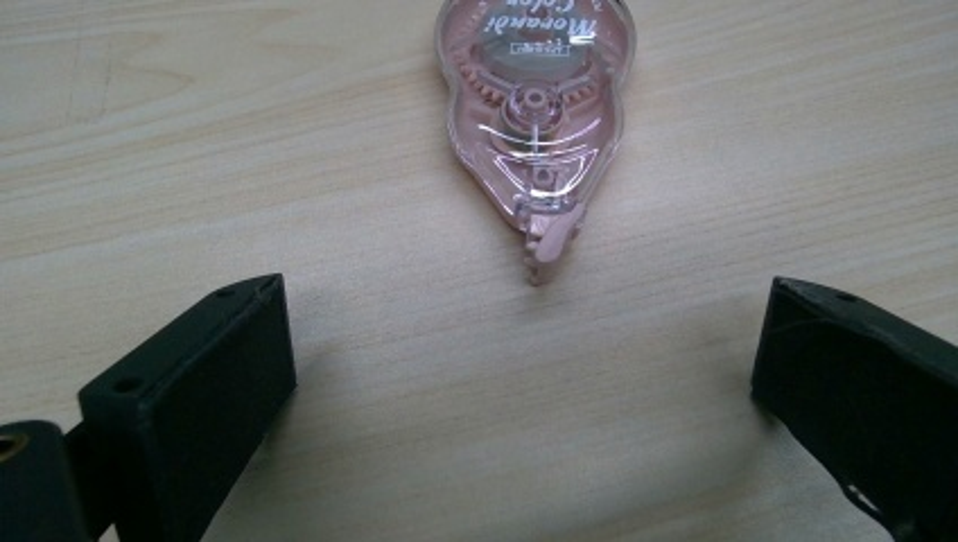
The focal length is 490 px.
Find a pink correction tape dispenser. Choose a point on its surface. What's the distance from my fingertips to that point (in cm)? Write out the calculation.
Where the fingertips would meet: at (521, 303), depth: about 11.4 cm
Pink correction tape dispenser: at (534, 53), depth: about 11.9 cm
Ahead = object depth - fingertip depth = 11.9 - 11.4 = 0.5 cm
Right of the fingertips: about 0.4 cm
Down from the fingertips: about -6.1 cm
Straight-line distance = sqrt(ahead^2 + right^2 + down^2) = sqrt(0.5^2 + 0.4^2 + (-6.1)^2) = 6.1 cm
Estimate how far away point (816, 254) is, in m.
0.111
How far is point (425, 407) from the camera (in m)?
0.096
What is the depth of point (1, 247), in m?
0.113
